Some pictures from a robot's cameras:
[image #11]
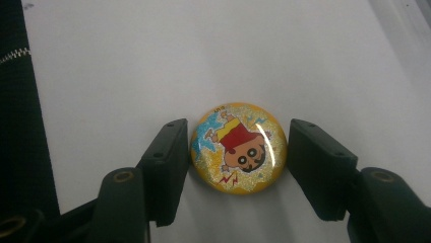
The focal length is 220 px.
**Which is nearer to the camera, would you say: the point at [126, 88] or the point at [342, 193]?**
The point at [342, 193].

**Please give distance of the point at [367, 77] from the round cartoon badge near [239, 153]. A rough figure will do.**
3 in.

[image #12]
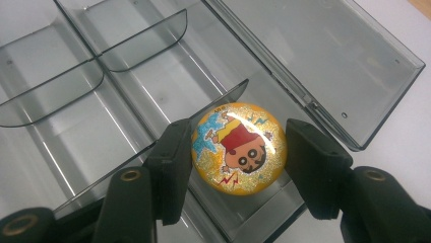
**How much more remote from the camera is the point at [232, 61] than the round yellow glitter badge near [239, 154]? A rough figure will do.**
3 in.

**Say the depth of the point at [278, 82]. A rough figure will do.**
6 in.

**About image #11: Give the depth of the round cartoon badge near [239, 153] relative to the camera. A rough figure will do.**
4 in.

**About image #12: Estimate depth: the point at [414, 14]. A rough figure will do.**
7 in.

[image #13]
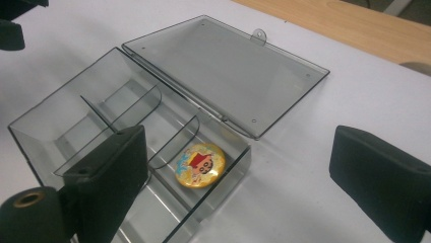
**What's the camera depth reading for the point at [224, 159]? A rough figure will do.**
7 in.

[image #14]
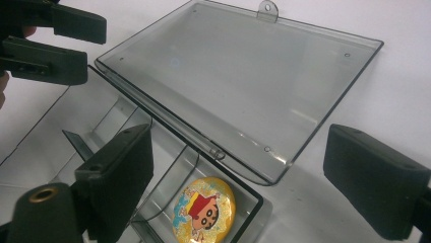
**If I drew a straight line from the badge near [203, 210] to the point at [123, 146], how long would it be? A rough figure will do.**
3 in.

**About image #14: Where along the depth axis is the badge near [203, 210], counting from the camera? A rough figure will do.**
5 in.

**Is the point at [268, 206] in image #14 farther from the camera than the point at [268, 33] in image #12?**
No.

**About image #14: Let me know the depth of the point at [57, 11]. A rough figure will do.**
7 in.

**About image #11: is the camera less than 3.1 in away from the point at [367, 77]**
No.

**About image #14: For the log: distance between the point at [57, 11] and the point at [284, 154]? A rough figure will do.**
9 in.

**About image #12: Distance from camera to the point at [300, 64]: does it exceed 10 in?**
No.

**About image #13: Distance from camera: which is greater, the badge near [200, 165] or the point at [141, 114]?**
The point at [141, 114].

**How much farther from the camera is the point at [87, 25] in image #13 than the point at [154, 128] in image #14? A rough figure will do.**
6 in.

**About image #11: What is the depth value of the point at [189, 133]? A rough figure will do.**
4 in.

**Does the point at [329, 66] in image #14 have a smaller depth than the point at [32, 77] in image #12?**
No.

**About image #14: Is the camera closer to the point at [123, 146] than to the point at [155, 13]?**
Yes.

